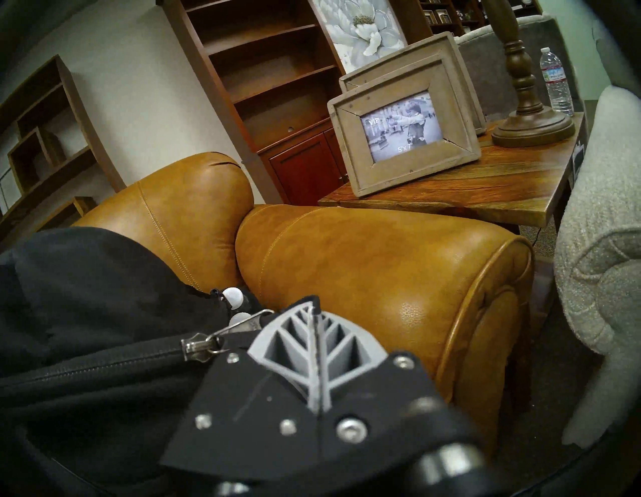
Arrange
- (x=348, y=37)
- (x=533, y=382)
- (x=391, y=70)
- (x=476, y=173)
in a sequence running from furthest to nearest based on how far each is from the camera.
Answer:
1. (x=348, y=37)
2. (x=391, y=70)
3. (x=533, y=382)
4. (x=476, y=173)

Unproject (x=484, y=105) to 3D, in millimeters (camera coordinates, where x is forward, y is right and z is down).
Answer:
(1368, 1067, -878)

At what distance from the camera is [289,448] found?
4.6 centimetres

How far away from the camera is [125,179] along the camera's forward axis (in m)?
1.382

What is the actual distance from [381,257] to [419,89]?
18.42 inches

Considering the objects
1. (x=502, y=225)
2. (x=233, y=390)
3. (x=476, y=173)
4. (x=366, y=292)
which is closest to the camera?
(x=233, y=390)

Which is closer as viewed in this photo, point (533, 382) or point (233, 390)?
point (233, 390)

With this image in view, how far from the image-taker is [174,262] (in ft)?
1.982

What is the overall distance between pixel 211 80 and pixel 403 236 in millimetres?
1567

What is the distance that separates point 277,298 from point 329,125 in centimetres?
144.7

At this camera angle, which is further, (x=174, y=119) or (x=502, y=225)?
(x=174, y=119)

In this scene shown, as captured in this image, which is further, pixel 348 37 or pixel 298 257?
pixel 348 37

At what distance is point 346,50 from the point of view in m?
1.916

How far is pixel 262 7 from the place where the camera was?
1450 mm

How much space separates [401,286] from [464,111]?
0.477 meters

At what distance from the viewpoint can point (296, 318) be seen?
0.105 m

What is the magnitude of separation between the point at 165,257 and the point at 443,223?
0.630 meters

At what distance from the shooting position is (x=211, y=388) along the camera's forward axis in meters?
0.062

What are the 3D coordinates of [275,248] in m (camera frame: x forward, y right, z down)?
(0.442, -0.076, 0.010)

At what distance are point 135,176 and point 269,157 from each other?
876 millimetres

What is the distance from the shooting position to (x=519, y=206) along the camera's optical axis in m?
0.301

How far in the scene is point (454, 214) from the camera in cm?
38.7

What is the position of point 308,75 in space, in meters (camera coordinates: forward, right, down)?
(1.561, -0.056, -1.139)
